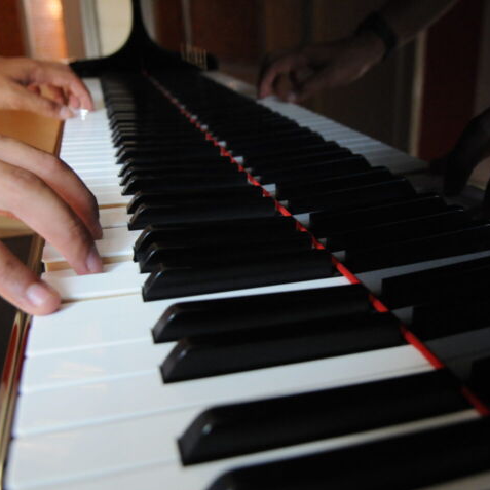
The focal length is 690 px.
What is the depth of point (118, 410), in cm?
22.6
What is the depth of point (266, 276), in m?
0.299
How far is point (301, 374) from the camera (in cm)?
24.0
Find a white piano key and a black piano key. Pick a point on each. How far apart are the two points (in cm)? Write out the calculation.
White piano key: pixel (201, 389), depth ≈ 23.2 cm
Black piano key: pixel (317, 416), depth ≈ 21.4 cm
Gap in the image plane ≈ 3.7 cm
Depth gap = 23.2 − 21.4 = 1.8 cm
Straight-line distance = √(gap in the image plane² + depth gap²) = √(3.7² + 1.8²) = 4.1 cm
